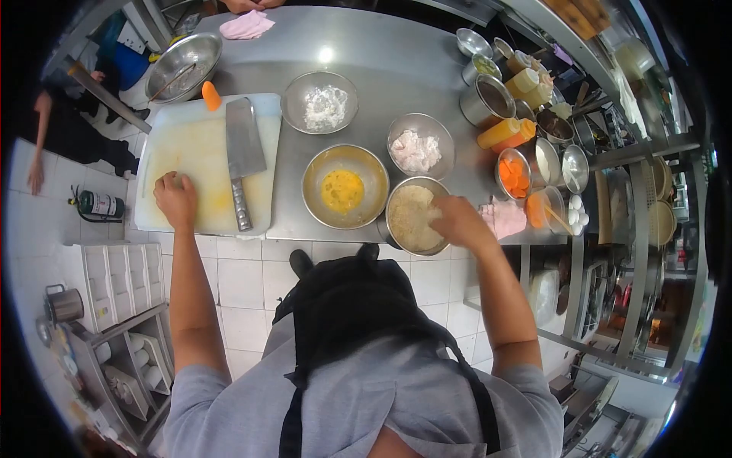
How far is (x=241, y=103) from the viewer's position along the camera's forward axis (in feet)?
1.477

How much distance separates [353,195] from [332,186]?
49 millimetres

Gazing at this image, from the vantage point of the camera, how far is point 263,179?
44.5 centimetres

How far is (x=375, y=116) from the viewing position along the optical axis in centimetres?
62.9

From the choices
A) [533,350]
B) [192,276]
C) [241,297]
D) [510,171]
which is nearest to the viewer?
[533,350]

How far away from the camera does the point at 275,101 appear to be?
46.5 cm

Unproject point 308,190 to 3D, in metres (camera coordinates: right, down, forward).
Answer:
(-0.117, -0.072, 0.460)

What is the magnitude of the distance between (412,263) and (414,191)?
1.037 metres

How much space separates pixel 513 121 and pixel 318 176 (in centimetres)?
51.4

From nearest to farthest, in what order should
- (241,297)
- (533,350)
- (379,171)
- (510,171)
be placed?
(533,350) < (379,171) < (510,171) < (241,297)

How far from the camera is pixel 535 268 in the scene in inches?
42.77

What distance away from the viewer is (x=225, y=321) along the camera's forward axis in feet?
3.941

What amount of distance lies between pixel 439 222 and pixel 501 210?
0.336 m

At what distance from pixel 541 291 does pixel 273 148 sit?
4.632 feet

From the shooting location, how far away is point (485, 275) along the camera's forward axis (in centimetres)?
34.2

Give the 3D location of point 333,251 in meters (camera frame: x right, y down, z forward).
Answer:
(-0.197, 0.150, 1.372)

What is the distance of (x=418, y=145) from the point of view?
54.3 cm

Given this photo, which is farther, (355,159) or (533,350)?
(355,159)

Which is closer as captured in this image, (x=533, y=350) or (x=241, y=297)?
(x=533, y=350)

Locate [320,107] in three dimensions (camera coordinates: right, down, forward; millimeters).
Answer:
(-115, -293, 521)

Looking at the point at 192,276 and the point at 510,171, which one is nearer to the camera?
the point at 192,276

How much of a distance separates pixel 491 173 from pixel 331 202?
48.3 cm

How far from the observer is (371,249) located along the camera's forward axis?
135.7 cm
